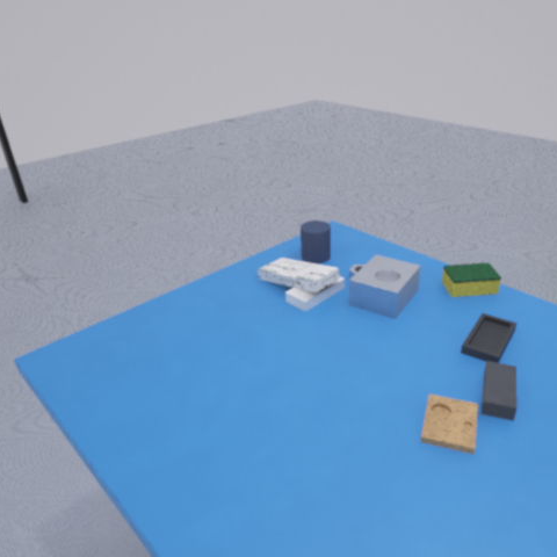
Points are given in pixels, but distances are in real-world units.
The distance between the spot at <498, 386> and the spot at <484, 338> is 13.2 cm.
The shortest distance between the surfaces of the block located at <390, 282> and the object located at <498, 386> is 17.6 cm.
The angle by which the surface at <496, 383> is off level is 0°.
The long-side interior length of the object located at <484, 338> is 8.9 cm.
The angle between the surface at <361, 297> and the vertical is 0°.
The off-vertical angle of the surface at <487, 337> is 90°.
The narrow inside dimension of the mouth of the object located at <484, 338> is 4.2 cm.
